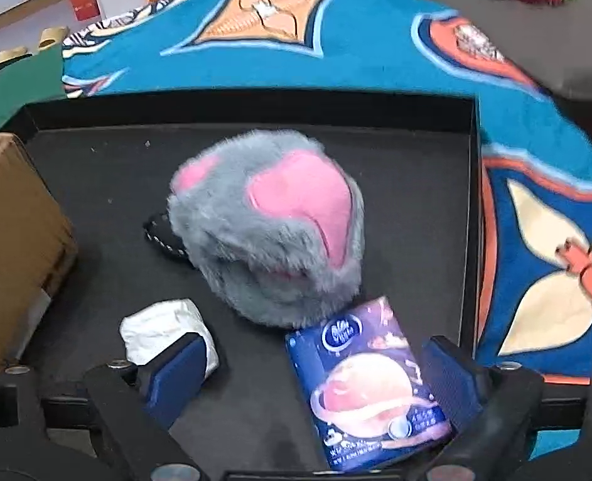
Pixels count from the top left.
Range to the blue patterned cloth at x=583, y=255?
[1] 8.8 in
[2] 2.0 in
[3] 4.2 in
1
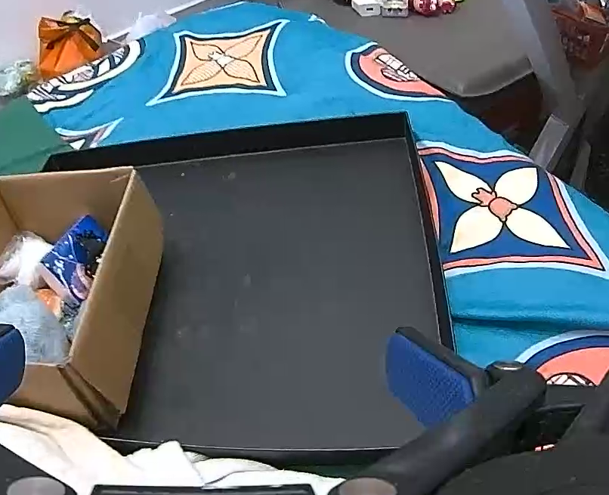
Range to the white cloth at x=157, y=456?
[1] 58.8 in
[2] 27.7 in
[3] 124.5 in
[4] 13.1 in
4
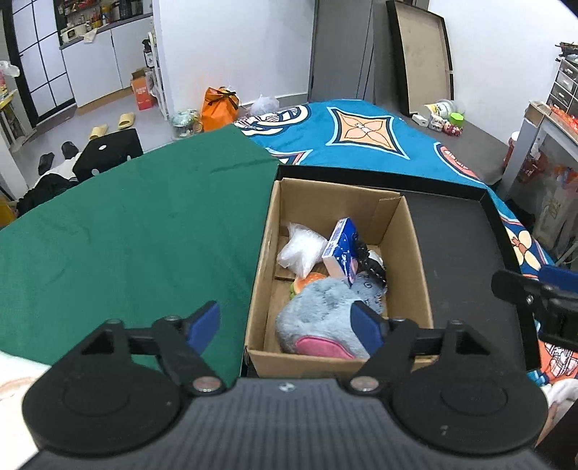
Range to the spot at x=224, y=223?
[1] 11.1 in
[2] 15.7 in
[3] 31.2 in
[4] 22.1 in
2
